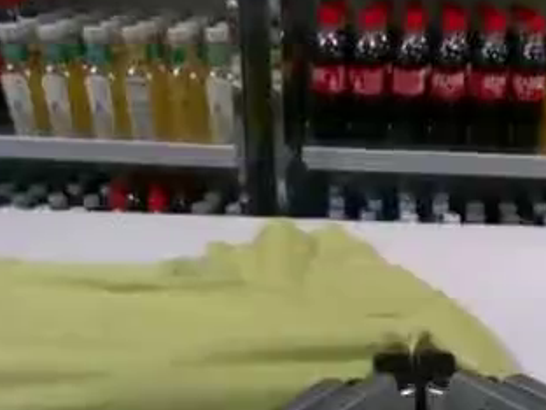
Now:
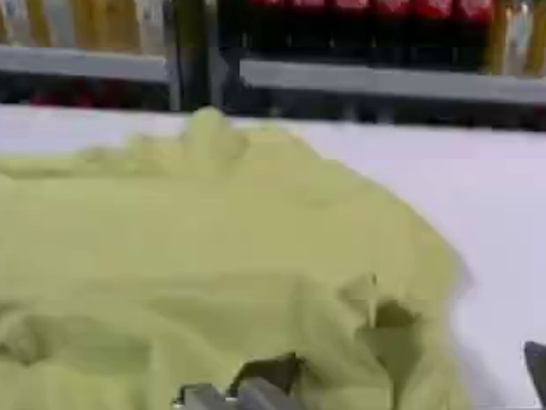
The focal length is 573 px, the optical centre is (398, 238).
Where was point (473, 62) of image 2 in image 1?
[528, 142]
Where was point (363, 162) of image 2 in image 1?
[426, 266]
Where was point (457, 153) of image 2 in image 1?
[518, 253]
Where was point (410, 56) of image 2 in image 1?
[465, 138]
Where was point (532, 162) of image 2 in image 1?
out of view
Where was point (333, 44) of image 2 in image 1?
[391, 128]
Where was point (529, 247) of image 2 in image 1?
out of view
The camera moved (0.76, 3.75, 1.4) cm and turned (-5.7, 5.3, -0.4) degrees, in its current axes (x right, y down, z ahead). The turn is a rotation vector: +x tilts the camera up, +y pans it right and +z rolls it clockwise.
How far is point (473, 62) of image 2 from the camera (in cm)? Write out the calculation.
In image 1: (528, 142)
Lens distortion: small
Corrected for the turn = (528, 142) rotated by (5.7, -5.3, 0.4) degrees = (476, 85)
Disparity in y = 85 - 62 = 23 px
Pixels from centre = 85 - 238 = -153 px
Depth = (focal length * move down - pixels from centre * move ahead) / disparity = (573 * 3.75 - (-153) * 1.4) / 23 = (2148.75 - (-214.2)) / 23 = 2362.95 / 23 = 102.7 cm
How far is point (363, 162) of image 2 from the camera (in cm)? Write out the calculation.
In image 1: (426, 266)
Lens distortion: small
Corrected for the turn = (426, 266) rotated by (5.7, -5.3, 0.4) degrees = (373, 209)
Disparity in y = 209 - 162 = 47 px
Pixels from centre = 209 - 238 = -29 px
Depth = (focal length * move down - pixels from centre * move ahead) / disparity = (573 * 3.75 - (-29) * 1.4) / 47 = (2148.75 - (-40.6)) / 47 = 2189.35 / 47 = 46.6 cm
